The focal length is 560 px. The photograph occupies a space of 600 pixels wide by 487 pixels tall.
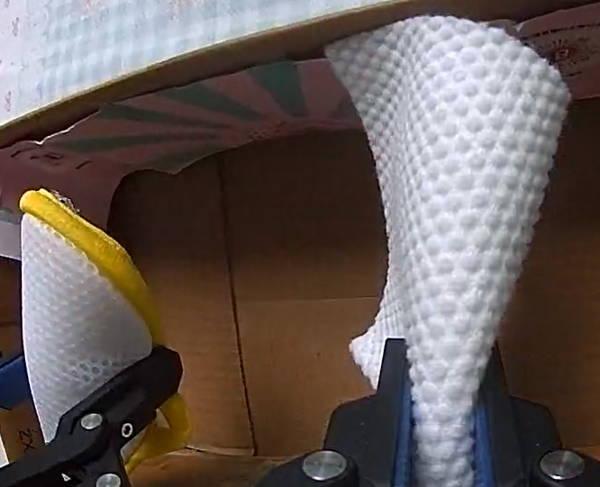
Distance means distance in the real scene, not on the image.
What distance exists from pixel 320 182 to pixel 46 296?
125 millimetres

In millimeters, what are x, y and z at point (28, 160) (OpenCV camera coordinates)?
(-133, -37, 241)

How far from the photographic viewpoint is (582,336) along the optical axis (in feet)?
0.61

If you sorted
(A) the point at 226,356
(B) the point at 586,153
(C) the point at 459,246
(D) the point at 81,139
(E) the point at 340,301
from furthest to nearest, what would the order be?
1. (A) the point at 226,356
2. (E) the point at 340,301
3. (D) the point at 81,139
4. (B) the point at 586,153
5. (C) the point at 459,246

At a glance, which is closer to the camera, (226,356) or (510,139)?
(510,139)

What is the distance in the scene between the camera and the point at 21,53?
0.37m

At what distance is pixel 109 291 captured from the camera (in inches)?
6.40

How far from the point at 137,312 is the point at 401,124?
0.336 ft

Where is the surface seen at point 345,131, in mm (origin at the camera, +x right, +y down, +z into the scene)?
(18, -47, 228)

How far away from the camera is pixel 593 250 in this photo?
181 millimetres

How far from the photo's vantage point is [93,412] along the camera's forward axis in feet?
0.52

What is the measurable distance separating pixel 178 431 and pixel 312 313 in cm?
8.2

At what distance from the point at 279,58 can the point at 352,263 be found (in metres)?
0.11

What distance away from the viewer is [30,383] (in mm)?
175

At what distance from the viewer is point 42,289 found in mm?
161

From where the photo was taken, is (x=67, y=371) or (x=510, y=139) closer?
(x=510, y=139)

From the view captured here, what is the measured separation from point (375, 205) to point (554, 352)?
93mm

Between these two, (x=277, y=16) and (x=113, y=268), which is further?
(x=277, y=16)

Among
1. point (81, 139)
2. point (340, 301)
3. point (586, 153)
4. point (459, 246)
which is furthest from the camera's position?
point (340, 301)

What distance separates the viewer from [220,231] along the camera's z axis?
26.6 centimetres

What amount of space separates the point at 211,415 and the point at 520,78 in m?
0.23

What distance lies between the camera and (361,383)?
0.771 ft

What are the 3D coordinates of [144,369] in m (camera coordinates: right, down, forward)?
(-0.053, 0.041, 0.176)
